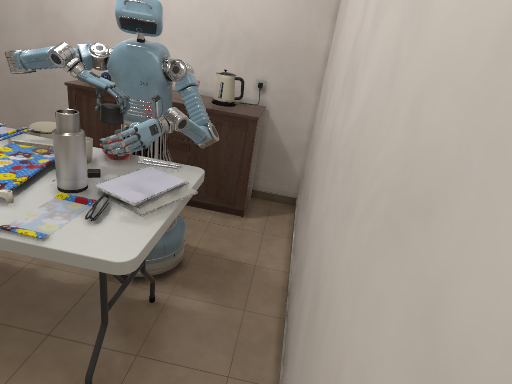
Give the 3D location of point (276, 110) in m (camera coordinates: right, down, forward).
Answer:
(0.161, -0.641, 2.783)

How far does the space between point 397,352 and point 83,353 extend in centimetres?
151.1

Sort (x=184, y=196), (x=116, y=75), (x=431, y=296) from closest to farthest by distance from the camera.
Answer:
(x=431, y=296) → (x=184, y=196) → (x=116, y=75)

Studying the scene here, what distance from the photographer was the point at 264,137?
9.458 ft

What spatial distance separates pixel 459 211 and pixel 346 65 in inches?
45.35

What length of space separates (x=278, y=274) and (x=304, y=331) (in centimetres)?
111.2

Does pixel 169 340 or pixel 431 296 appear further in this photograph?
pixel 169 340

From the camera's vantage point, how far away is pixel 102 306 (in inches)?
49.29

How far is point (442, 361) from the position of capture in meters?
0.275

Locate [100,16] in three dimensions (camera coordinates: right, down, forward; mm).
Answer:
(-1183, -1335, 2693)

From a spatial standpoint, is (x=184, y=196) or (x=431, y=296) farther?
(x=184, y=196)

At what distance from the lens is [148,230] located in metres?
1.061

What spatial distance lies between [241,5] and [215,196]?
54.75 inches

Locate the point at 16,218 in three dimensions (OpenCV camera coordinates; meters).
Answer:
(-0.688, 0.076, 1.017)

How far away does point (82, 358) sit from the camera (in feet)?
4.806

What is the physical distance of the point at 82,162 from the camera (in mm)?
1174

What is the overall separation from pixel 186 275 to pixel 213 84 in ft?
4.974

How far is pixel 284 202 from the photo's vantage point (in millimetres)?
3076

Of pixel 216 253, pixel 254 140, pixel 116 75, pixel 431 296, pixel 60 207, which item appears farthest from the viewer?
pixel 254 140

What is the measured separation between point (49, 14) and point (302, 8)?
6.379 feet

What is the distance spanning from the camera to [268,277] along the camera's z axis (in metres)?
2.127

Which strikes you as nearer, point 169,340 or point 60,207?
point 60,207

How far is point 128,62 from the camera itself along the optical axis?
155.9 centimetres
